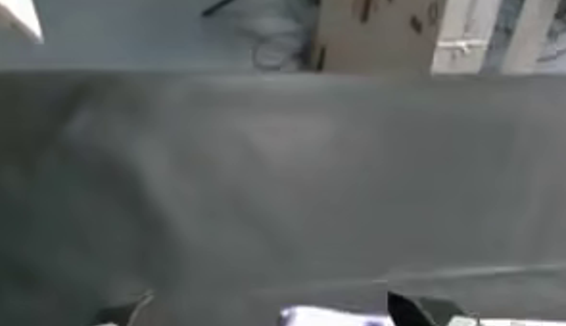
farthest of the surface at (160, 14) and the surface at (146, 179): the surface at (160, 14)
the surface at (455, 41) vs the surface at (509, 0) farther: the surface at (509, 0)
depth of the surface at (352, 6): 1.65 metres
the surface at (188, 0) depth (from camera): 2.38 metres
the surface at (167, 162) depth from viewpoint: 0.29 metres
